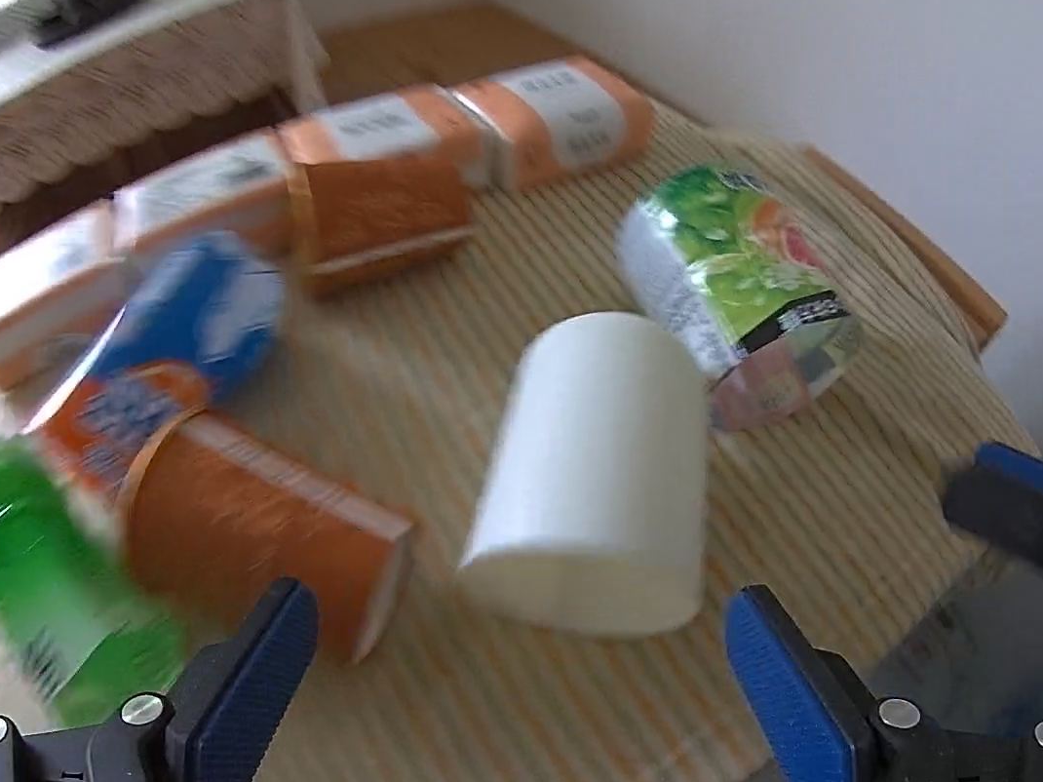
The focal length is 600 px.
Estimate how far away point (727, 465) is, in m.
0.258
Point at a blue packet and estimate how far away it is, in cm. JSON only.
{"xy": [199, 321], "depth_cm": 22.1}
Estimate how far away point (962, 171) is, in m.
0.665
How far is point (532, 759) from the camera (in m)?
0.184
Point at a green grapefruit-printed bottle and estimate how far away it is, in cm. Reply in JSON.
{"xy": [735, 292], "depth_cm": 22.1}
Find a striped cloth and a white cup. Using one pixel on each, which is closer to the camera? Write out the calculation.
Striped cloth: at (521, 730), depth ~ 19.1 cm
White cup: at (594, 477), depth ~ 16.9 cm
Compare the depths: 16.9 < 19.1
Answer: white cup
